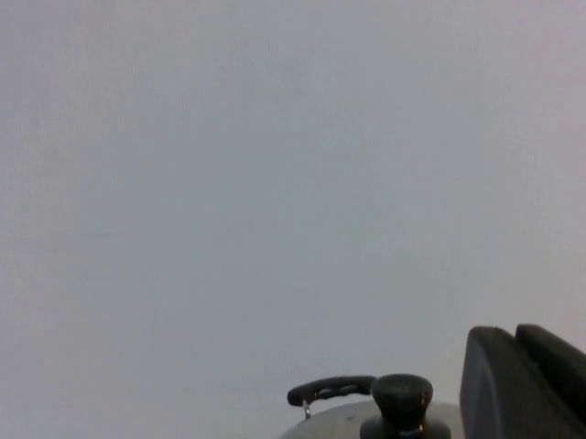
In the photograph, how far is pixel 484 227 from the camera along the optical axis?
566 millimetres

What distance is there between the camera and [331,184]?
563 mm

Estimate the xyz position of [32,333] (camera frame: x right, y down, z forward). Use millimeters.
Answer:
(-276, 115, 600)

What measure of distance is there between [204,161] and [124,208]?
9.8 centimetres

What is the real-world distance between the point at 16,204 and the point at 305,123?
1.011 ft

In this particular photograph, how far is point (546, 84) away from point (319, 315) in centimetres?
32.0

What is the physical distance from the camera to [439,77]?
0.54 m

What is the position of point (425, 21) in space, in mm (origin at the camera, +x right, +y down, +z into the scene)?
(130, -197, 532)

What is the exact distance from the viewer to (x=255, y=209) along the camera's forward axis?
22.50 inches

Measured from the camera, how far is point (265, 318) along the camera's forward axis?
58.8cm

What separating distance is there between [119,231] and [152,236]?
0.04m

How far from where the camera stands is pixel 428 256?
57.4 cm

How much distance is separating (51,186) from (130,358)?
0.20 metres

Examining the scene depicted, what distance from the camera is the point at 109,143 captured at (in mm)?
562

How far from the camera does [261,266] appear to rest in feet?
1.90

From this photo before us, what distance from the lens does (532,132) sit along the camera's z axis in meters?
0.55

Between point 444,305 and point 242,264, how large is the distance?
217mm

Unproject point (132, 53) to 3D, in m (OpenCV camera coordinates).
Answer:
(-0.154, -0.171, 0.546)
